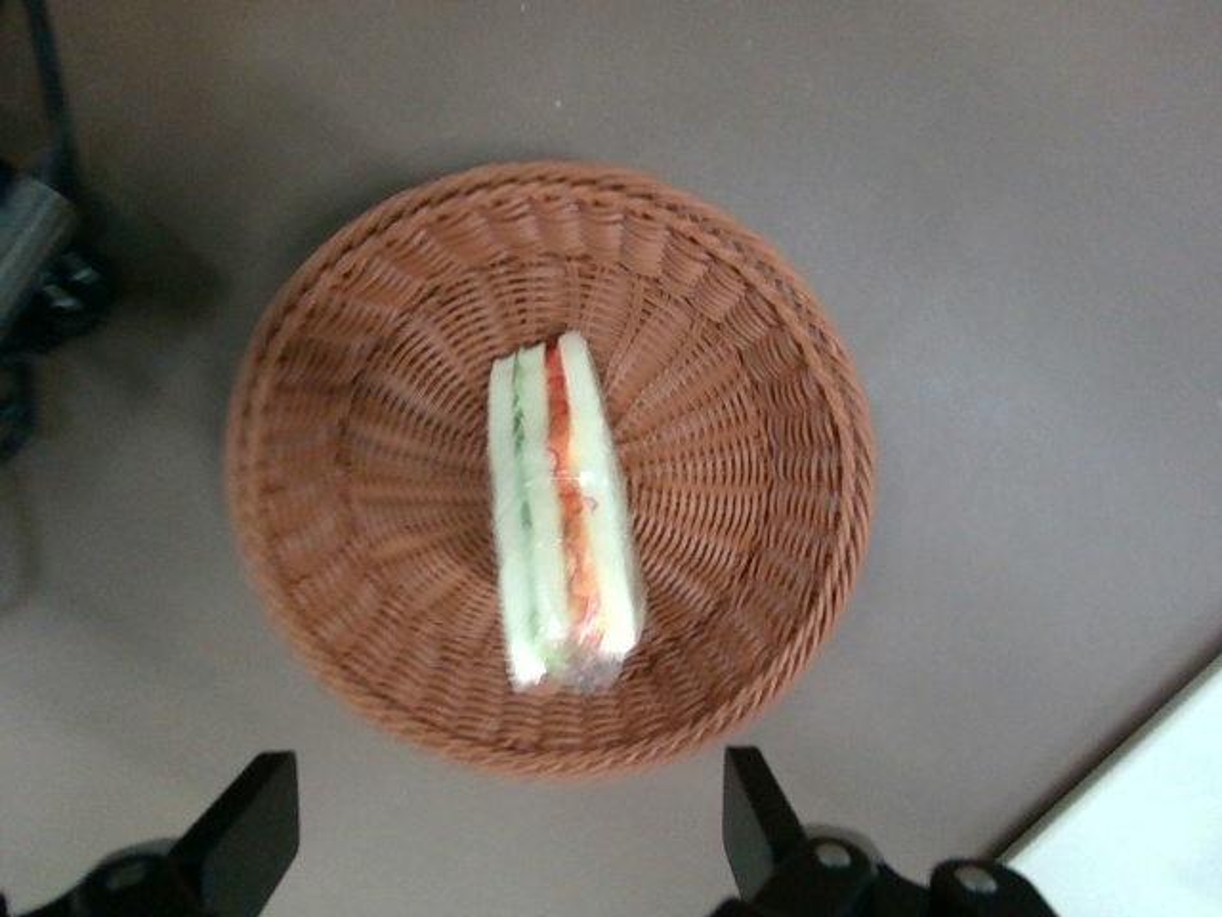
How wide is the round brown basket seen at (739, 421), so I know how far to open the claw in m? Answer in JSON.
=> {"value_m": 0.295}
